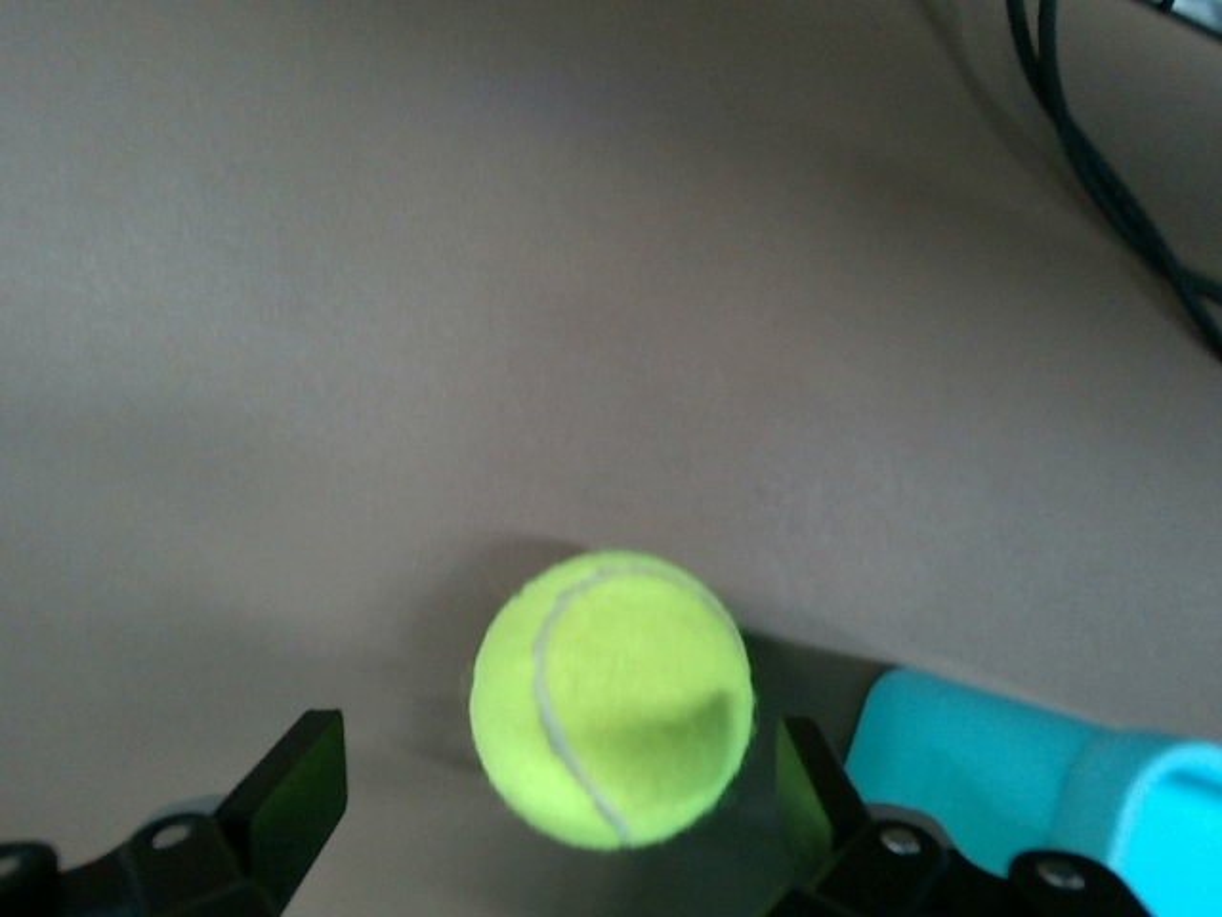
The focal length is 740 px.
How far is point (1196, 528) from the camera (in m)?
0.237
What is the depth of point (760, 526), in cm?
21.4
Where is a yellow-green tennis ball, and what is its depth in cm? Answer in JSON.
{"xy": [613, 702], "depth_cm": 15.2}
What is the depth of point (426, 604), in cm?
19.9
